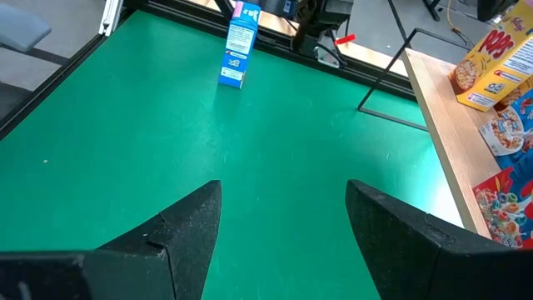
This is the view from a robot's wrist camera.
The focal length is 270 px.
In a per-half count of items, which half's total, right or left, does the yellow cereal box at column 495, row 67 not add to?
left
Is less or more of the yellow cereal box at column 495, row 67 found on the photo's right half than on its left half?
more
